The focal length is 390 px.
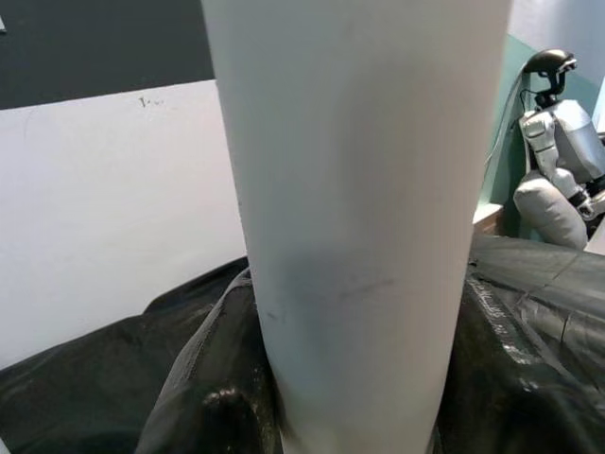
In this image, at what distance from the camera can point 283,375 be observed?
0.208 ft

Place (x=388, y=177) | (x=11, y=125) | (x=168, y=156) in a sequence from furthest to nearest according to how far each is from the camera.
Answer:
(x=168, y=156)
(x=11, y=125)
(x=388, y=177)

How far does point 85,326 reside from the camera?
511mm

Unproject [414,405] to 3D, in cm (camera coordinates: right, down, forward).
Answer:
(1.8, 2.9, 6.2)

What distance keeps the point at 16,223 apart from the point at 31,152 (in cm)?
8.4

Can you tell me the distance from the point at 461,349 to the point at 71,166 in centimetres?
51.6

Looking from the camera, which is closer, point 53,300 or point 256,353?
point 256,353

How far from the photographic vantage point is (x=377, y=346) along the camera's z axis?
5.6cm

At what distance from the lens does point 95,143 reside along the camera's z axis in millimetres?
475

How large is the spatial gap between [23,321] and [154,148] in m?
0.27

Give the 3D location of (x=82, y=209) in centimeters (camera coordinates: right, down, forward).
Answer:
(-28.1, -2.3, 48.1)

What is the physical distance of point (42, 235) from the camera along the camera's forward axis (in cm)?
45.9

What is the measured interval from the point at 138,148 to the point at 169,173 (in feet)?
0.18

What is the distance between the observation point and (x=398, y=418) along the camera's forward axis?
62 millimetres

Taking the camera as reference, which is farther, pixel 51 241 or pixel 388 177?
pixel 51 241

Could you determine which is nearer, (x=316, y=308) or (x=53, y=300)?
(x=316, y=308)

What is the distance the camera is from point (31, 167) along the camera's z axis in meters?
0.44

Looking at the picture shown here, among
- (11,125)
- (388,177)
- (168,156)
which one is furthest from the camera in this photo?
(168,156)

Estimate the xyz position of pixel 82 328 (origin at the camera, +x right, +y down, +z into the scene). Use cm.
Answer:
(-29.8, 13.5, 50.9)

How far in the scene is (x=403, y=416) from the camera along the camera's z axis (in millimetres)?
62

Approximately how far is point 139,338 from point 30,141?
0.898ft

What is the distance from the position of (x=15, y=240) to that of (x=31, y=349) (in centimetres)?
14.1

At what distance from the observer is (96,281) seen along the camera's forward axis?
51.0 cm
